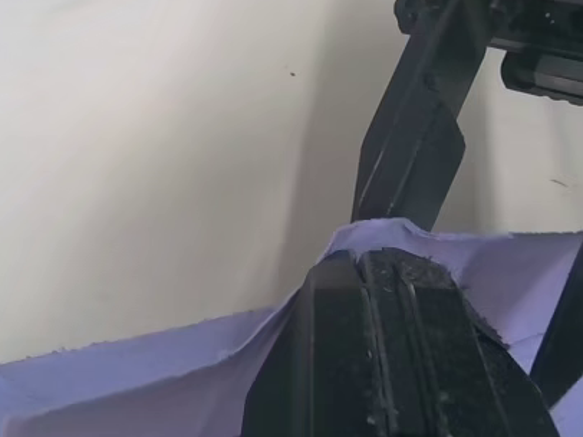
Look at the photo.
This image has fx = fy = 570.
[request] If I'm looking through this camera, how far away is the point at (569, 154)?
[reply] It's about 20.4 centimetres away.
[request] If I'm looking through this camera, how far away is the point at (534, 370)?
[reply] 9.9 centimetres or so.
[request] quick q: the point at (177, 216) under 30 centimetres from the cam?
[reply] Yes
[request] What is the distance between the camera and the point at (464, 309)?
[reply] Somewhere near 6.9 centimetres.
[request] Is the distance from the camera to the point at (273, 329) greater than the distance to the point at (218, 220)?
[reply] No
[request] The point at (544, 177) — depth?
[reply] Maybe 19.8 centimetres.
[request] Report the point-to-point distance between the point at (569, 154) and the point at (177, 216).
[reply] Somewhere around 14.5 centimetres.
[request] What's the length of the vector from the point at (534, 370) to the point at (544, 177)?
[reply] Roughly 11.8 centimetres.
